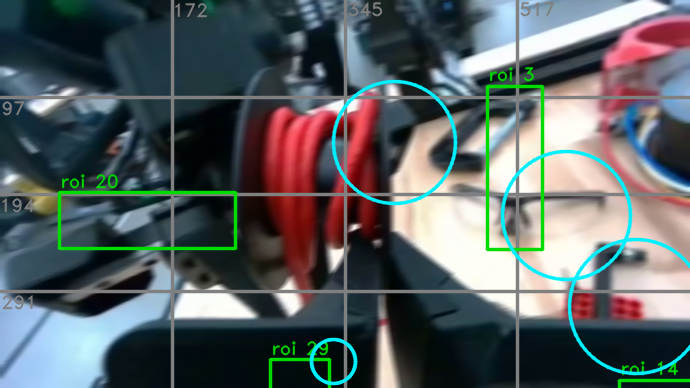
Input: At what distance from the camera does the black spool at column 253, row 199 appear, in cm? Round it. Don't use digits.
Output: eleven centimetres
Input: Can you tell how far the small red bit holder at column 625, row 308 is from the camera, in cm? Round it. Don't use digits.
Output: twenty-five centimetres
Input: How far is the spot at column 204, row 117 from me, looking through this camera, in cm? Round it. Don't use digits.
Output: thirteen centimetres
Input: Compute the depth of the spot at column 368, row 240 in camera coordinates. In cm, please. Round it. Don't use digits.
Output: ten centimetres
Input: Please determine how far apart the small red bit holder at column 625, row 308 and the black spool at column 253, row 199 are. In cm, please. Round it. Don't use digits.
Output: twenty-eight centimetres
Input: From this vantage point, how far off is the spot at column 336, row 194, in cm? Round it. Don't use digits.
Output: ten centimetres
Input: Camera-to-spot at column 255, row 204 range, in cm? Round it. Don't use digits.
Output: eleven centimetres
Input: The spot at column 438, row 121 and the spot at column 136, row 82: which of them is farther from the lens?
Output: the spot at column 438, row 121
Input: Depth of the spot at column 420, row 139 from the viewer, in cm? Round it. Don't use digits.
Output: fifty-two centimetres
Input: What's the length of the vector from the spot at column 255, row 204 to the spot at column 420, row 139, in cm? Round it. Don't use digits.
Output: forty-five centimetres
